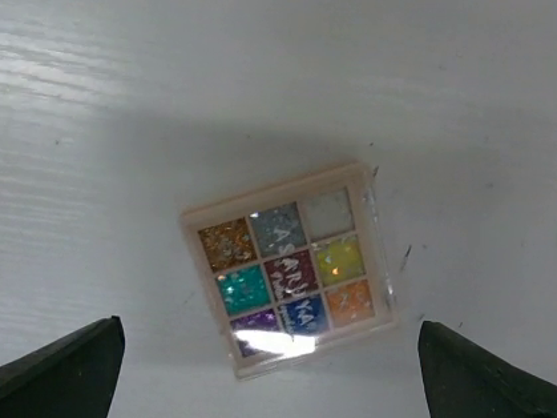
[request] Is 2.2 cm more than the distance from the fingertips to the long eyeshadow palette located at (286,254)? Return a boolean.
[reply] False
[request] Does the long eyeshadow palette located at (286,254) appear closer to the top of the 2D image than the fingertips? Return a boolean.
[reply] True
